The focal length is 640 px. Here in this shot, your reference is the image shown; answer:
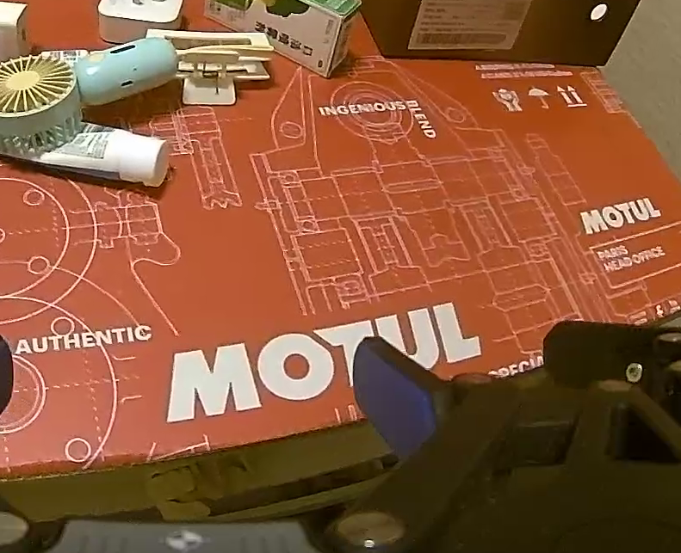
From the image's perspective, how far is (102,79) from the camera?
34.6 centimetres

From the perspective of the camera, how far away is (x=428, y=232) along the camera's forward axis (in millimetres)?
398

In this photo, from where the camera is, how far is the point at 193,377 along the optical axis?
308 mm

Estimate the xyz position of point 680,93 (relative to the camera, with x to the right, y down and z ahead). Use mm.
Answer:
(609, -283, 974)

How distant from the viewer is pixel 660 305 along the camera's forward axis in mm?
418

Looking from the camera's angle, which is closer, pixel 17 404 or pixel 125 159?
pixel 17 404

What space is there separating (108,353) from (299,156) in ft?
0.586

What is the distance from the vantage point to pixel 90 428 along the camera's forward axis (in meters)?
0.278

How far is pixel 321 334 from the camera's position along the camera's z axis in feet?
1.117

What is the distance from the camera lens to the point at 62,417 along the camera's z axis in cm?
27.7

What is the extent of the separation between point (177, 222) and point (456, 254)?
0.557 feet

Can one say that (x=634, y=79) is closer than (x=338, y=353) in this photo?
No

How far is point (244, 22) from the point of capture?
17.76 inches

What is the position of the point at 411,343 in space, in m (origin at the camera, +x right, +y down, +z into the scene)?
(0.039, 0.037, 0.351)

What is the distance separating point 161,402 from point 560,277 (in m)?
0.261

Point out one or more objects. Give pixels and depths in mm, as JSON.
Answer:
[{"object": "green box", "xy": [280, 20], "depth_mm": 435}, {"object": "cream clip stand", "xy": [224, 58], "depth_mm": 391}, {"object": "white tube", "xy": [108, 157], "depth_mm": 337}, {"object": "red MOTUL cardboard", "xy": [374, 246], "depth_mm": 381}, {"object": "mint hand fan", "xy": [47, 95], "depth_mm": 319}]

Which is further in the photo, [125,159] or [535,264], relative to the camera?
[535,264]

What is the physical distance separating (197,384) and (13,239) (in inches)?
5.15
